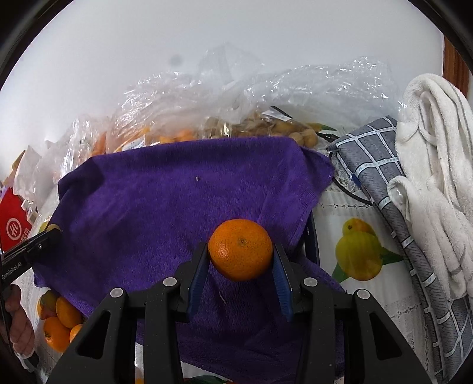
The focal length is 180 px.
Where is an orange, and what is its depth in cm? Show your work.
Location: (240, 245)
Edges: (209, 256), (271, 242)
Apparent span = √((271 - 209)² + (256 - 242)²) = 64 px
Real span ≈ 3.9 cm
Distance = focal length · real span / apparent span = 180 · 3.9 / 64 = 11.0 cm
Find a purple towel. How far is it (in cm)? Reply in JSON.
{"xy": [133, 214], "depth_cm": 18.4}
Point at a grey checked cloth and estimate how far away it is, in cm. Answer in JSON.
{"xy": [367, 154], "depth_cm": 15.8}
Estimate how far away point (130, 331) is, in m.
0.051
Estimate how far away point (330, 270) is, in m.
0.127
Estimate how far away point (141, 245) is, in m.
0.156
